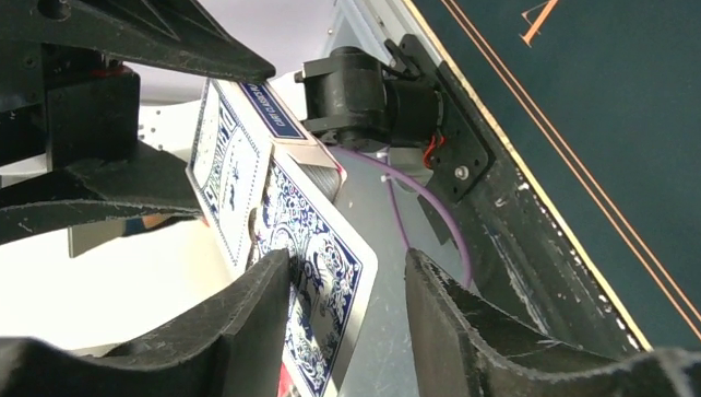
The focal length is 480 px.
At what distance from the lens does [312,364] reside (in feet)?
0.45

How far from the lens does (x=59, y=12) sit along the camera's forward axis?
0.538 ft

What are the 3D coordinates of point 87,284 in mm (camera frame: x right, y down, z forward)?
(-690, 226, 1236)

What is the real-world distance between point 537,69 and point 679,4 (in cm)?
11.1

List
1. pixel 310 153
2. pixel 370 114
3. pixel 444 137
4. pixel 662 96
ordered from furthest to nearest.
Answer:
1. pixel 444 137
2. pixel 370 114
3. pixel 662 96
4. pixel 310 153

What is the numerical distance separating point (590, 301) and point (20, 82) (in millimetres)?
378

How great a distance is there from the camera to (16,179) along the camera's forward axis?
0.23m

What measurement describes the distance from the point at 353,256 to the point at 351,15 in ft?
1.99

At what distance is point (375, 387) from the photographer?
2.104ft

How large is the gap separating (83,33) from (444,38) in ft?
1.30

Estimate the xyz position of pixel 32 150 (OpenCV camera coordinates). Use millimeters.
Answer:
(-147, -22, 217)

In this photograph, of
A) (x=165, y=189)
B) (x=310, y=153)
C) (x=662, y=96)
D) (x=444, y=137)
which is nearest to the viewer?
(x=310, y=153)

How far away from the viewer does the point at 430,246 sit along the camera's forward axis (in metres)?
0.52

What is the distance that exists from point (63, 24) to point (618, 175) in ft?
1.11

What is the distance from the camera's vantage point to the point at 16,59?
18.4cm

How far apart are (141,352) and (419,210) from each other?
47.9 centimetres

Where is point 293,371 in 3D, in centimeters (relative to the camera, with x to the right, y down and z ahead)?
(-1.8, 5.3, 14.4)

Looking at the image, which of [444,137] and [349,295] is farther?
[444,137]

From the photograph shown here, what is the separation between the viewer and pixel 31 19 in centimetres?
16.0

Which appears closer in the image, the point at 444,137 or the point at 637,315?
the point at 637,315

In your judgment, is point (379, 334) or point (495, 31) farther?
point (379, 334)

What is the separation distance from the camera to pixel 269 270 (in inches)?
4.68

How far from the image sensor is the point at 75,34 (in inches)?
6.60
